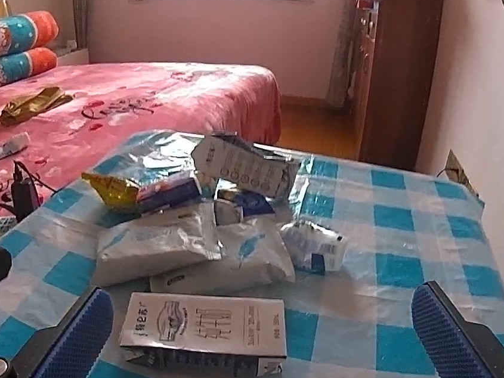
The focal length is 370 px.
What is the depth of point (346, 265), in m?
0.39
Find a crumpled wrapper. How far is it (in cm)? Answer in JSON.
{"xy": [313, 247], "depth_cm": 38.0}
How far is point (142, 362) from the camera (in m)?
0.26
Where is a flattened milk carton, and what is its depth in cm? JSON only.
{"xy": [204, 337], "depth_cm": 26.3}
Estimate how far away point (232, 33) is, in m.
2.77
